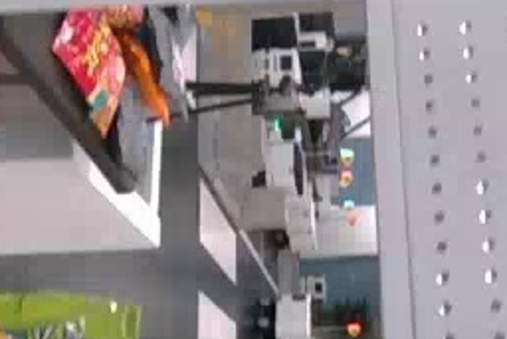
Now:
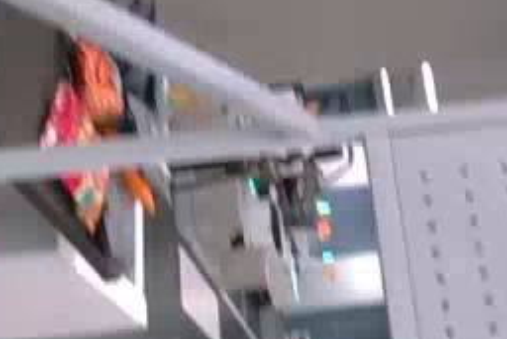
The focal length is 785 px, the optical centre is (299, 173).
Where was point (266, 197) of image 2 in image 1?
[291, 139]
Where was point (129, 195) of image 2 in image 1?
[145, 107]
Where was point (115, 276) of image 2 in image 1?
[128, 189]
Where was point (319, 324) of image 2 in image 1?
[336, 269]
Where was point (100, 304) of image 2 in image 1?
[113, 219]
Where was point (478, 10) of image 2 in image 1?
out of view
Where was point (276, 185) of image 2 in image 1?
[301, 128]
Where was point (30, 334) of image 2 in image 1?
[44, 246]
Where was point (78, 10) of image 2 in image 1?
out of view
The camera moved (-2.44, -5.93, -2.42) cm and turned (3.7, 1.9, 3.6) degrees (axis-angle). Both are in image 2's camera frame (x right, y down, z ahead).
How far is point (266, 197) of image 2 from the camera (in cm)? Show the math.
Match in image 1: (291, 139)
Lens distortion: small
With the camera's turn undone = (291, 139) rotated by (-3.7, -1.9, -3.6) degrees = (264, 191)
Shift in y = 191 - 197 = -6 px, too small to triangulate
Depth by eye ~ 784.0 cm
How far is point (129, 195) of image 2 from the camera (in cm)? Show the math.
Match in image 1: (145, 107)
Lens distortion: small
With the camera's turn undone = (145, 107) rotated by (-3.7, -1.9, -3.6) degrees = (116, 168)
Shift in y = 168 - 195 = -27 px
Pixels from centre = 168 - 173 = -5 px
Depth = (focal length * move down - pixels from centre * move ahead) / shift = (785 * (-5.93) - (-5) * (-2.42)) / (-27) = (-4655.05 - 12.1) / (-27) = -4667.15 / (-27) = 172.9 cm
